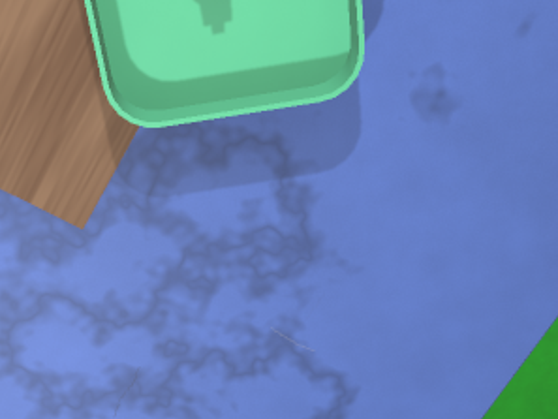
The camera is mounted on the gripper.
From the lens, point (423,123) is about 37.1 cm away.
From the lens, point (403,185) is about 38.2 cm away.
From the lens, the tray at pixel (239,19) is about 34.2 cm away.
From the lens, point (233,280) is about 39.0 cm away.
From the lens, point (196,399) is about 41.4 cm away.
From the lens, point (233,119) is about 36.1 cm away.
